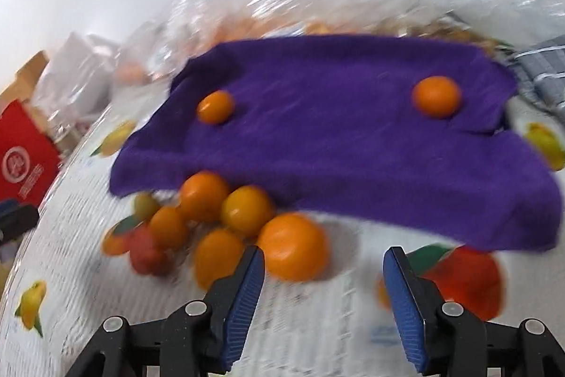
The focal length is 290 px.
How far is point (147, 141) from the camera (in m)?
0.23
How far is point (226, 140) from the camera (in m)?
0.26
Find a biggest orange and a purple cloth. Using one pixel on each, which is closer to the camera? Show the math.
Biggest orange: pixel (294, 247), depth ≈ 15.3 cm
Purple cloth: pixel (342, 132), depth ≈ 24.6 cm
Depths: 15.3 < 24.6
Answer: biggest orange
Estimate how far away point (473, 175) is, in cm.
19.5
